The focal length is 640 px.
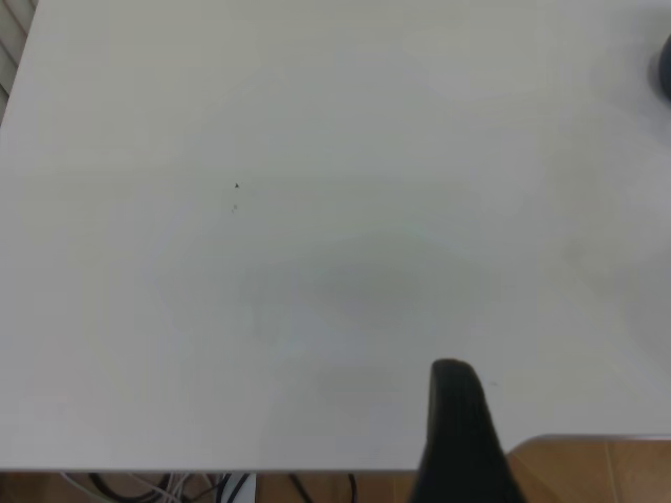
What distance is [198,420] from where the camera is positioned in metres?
0.479

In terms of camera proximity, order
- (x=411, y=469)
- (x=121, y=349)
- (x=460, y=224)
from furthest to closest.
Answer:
(x=460, y=224) → (x=121, y=349) → (x=411, y=469)

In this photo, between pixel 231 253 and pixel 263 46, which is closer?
pixel 231 253

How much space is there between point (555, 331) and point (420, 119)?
0.224m

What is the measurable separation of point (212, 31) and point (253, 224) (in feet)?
0.724

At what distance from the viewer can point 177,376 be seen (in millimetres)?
493

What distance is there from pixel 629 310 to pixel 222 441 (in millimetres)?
329

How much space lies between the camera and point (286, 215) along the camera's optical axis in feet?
1.803

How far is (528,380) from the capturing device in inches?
19.19

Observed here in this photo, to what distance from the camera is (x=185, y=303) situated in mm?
518

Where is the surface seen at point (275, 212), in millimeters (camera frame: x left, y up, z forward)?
(58, 41, 551)

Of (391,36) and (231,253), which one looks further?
(391,36)

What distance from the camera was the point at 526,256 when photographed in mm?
530

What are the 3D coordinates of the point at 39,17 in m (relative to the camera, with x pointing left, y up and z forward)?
(0.303, 0.242, 0.648)

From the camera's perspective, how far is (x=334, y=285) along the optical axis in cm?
52.2

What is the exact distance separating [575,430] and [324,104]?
1.151 feet

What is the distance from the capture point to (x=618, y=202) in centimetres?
55.0

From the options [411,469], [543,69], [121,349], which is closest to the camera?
[411,469]

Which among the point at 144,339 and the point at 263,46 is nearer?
the point at 144,339

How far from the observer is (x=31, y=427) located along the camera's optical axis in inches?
18.87

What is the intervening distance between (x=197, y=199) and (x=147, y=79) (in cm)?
14.4

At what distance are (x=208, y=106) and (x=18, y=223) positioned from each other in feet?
0.635

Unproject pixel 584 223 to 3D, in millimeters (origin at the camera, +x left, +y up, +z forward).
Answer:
(-203, 30, 542)
